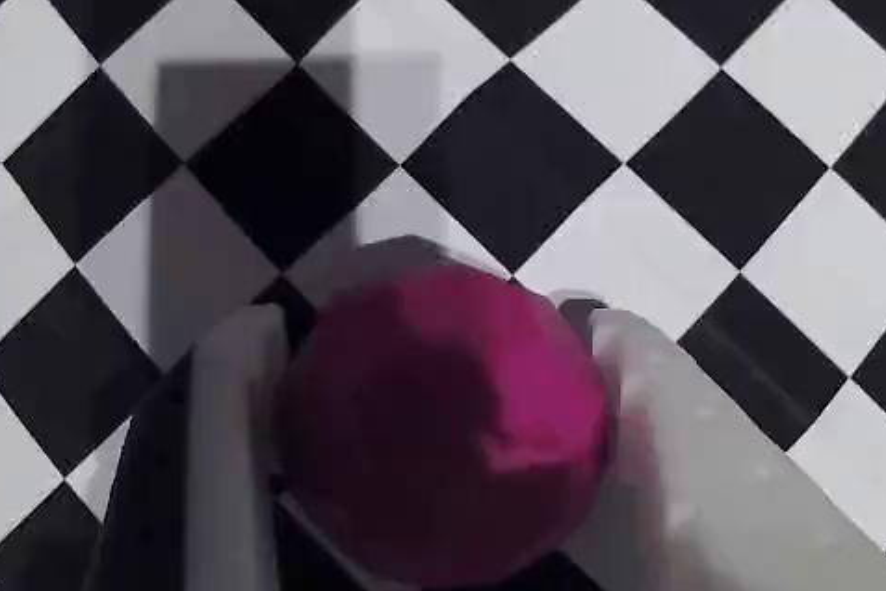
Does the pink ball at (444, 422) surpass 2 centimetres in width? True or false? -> true
